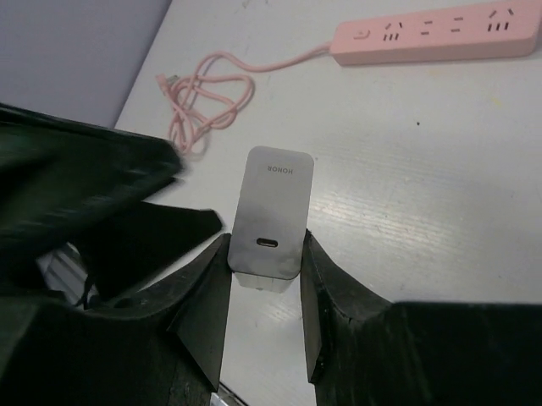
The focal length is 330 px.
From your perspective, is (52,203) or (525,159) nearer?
(52,203)

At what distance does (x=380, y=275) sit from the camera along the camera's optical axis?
316 millimetres

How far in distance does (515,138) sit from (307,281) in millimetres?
276

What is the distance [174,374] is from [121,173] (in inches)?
2.32

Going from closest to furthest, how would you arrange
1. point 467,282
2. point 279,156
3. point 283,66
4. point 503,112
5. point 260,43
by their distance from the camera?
point 279,156 < point 467,282 < point 503,112 < point 283,66 < point 260,43

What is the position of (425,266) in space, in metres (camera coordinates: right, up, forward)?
(0.133, -0.058, 0.297)

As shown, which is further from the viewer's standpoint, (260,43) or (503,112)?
(260,43)

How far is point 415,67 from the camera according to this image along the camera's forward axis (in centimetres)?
35.9

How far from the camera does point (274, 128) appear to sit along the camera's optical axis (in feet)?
1.46

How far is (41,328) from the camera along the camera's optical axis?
3.6cm

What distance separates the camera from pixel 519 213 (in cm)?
27.0

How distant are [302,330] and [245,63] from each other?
395mm

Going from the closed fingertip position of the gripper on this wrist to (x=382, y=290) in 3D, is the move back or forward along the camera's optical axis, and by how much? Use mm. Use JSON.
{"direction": "forward", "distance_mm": 162}

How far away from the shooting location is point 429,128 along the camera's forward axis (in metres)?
0.33

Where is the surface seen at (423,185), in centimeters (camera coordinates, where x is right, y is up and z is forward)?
(14.0, 1.5, 31.8)

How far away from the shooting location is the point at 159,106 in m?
0.62

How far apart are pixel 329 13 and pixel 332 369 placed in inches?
19.24

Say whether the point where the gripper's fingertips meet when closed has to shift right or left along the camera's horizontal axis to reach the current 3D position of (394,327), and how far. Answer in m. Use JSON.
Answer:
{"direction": "right", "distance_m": 0.019}

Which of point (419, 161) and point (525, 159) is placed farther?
point (419, 161)

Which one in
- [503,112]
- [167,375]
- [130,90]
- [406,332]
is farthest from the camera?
[130,90]

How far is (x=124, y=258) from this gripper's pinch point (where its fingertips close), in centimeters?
8.7

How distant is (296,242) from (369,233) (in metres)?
0.22

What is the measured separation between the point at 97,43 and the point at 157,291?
71.8cm

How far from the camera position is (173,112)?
1.909 ft

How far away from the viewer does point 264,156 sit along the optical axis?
143mm

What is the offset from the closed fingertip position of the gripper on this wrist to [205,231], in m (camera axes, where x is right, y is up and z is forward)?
(-0.036, 0.001, 0.039)

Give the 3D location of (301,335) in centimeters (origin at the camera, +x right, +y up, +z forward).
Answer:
(2.4, -13.9, 34.2)
